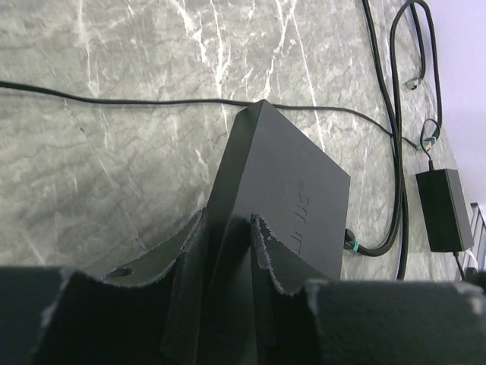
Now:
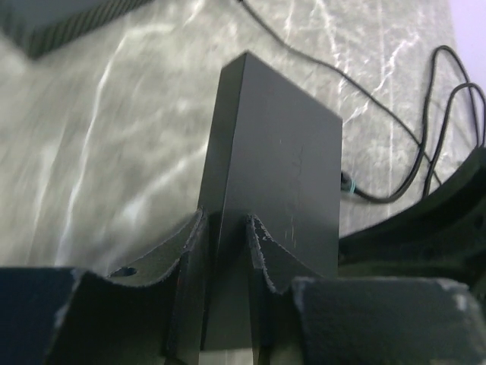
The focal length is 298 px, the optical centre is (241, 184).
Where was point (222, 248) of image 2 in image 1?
moved
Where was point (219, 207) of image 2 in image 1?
moved
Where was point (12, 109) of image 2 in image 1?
out of view
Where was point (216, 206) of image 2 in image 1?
moved
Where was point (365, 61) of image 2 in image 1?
[249, 13]
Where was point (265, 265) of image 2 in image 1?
on the gripper
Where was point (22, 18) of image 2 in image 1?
out of view
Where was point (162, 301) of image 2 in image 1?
on the gripper
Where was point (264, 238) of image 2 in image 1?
on the gripper
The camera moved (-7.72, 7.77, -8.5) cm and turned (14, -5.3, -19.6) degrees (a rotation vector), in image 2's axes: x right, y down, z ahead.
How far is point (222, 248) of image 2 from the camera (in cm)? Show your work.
In image 1: it moved, so can't triangulate
Depth by eye ≈ 13.9 cm
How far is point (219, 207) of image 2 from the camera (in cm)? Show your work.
In image 1: it moved, so can't triangulate
Depth by eye ≈ 14.4 cm
